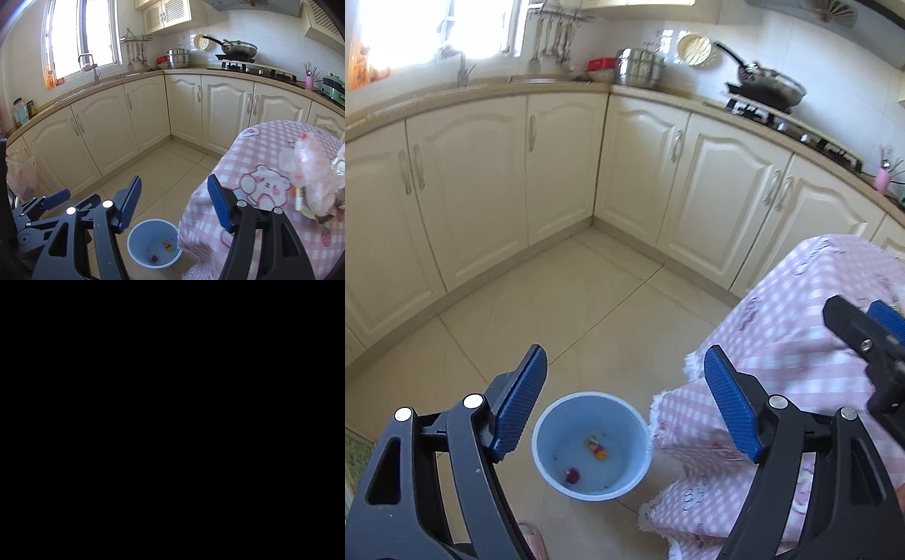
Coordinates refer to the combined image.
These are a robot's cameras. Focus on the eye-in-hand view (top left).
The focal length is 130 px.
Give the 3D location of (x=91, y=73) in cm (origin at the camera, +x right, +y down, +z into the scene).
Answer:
(-87.2, -75.1, 106.9)

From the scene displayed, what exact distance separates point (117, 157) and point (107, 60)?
1.25 metres

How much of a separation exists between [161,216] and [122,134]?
2.328 ft

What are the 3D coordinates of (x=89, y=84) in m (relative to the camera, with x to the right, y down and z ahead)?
(-0.900, -0.631, 1.094)

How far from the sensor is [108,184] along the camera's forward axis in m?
1.05

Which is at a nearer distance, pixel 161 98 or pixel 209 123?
pixel 209 123

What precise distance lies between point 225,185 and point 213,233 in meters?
0.06

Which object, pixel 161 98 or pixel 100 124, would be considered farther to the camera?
pixel 161 98

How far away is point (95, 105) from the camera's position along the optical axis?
786mm

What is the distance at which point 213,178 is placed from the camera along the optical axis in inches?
4.46

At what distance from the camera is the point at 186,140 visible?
4.566 feet

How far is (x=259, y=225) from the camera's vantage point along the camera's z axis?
63 millimetres

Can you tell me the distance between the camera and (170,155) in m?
1.32

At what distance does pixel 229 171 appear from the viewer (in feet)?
0.58

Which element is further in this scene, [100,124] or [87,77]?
[87,77]

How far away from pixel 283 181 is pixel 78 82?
1.60 meters

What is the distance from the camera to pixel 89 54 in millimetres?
862

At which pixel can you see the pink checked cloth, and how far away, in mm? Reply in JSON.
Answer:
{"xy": [267, 172], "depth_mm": 160}
